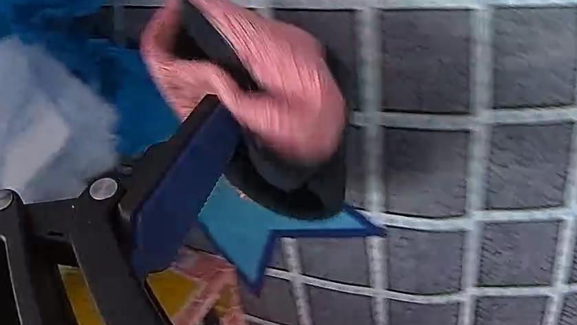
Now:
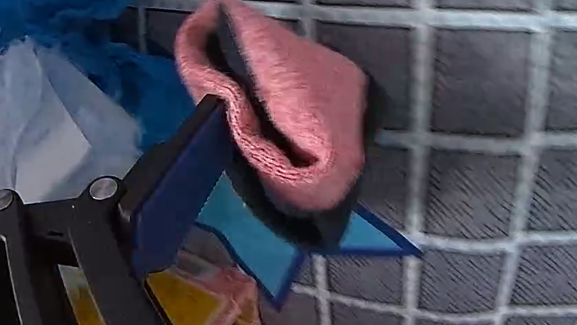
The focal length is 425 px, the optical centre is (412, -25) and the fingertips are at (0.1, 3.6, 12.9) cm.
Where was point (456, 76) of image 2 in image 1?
[402, 56]
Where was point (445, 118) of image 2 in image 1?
[396, 97]
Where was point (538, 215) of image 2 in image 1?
[495, 193]
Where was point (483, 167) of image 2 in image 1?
[434, 145]
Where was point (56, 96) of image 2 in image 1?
[40, 89]
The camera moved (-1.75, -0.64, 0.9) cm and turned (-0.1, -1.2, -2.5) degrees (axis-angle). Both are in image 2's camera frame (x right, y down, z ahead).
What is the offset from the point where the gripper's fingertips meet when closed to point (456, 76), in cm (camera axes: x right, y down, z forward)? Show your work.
Match in image 1: (402, 56)
Lens distortion: small
Corrected for the turn = (402, 56) rotated by (0.1, 1.2, 2.5) degrees = (407, 55)
Disparity in x = 407 − 456 = -49 px
Pixels from centre = 407 − 412 = -5 px
Depth = (focal length × move right − pixels from centre × move ahead) ÷ disparity = (425 × (-1.75) − (-5) × 0.9) ÷ (-49) = (-743.75 − (-4.5)) ÷ (-49) = -739.25 ÷ (-49) = 15.1 cm
Right of the camera = (x − centre x) × depth ÷ focal length = (456 − 412) × 15.1 ÷ 425 = 1.6 cm
Down from the camera = (y − centre y) × depth ÷ focal length = (76 − (-25)) × 15.1 ÷ 425 = 3.6 cm
Offset = (right, down, depth) − fingertips = (1.6, 3.6, 15.1) − (0.1, 3.6, 12.9) = (1.5, 0.0, 2.2) cm
Between the fingers? no
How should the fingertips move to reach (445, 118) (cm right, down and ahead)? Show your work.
Match in image 1: (396, 97)
Lens distortion: too large to triangulate
Depth ≈ 14.7 cm
Right of the camera ≈ 1.2 cm
Down from the camera ≈ 5.1 cm
Offset = (right, down, depth) − fingertips = (1.2, 5.1, 14.7) − (0.1, 3.6, 12.9) = (1.1, 1.5, 1.8) cm
Between the fingers? no
